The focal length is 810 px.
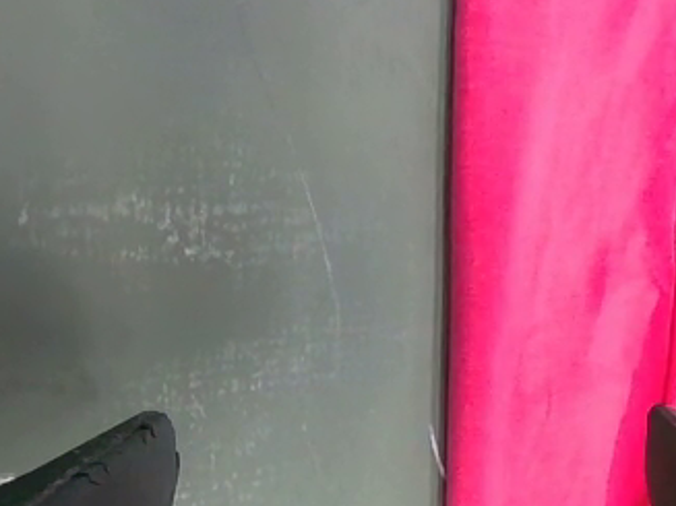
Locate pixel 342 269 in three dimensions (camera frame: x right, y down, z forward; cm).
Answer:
(0.1, 0.4, 19.5)

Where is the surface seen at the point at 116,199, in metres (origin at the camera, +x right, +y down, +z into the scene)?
(-0.043, -0.010, 0.162)

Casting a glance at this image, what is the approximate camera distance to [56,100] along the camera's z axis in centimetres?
15.4

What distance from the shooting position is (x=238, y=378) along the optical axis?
181 mm

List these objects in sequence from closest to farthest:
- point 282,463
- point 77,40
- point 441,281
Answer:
point 77,40, point 282,463, point 441,281

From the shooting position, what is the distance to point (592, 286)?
0.243m

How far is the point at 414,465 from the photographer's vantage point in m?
0.215

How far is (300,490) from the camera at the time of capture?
0.194 m

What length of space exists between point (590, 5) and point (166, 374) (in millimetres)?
153

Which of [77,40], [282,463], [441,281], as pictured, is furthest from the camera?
[441,281]

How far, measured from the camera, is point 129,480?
0.411ft

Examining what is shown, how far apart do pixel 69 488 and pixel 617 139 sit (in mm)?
194

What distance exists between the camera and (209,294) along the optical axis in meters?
0.176

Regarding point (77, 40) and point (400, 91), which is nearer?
point (77, 40)

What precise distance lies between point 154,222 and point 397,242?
64mm

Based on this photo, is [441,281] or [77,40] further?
[441,281]

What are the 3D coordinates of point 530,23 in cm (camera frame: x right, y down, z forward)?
(5.0, -5.9, 21.2)

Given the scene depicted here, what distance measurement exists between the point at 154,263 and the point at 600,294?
0.468 feet

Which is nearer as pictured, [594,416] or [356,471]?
[356,471]

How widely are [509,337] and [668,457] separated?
0.310ft

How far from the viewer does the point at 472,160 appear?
0.208m

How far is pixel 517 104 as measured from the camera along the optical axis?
0.212 m

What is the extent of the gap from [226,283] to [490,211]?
0.075 m
